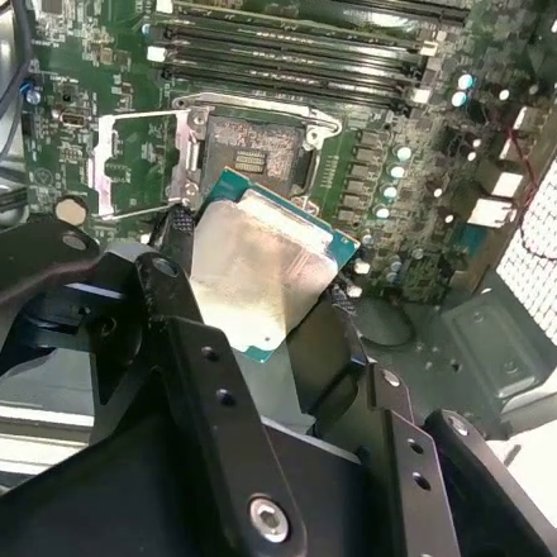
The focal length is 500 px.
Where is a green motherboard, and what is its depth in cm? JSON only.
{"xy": [365, 108], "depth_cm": 29.6}
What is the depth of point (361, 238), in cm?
34.4
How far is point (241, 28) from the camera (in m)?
0.27
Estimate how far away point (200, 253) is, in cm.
14.1
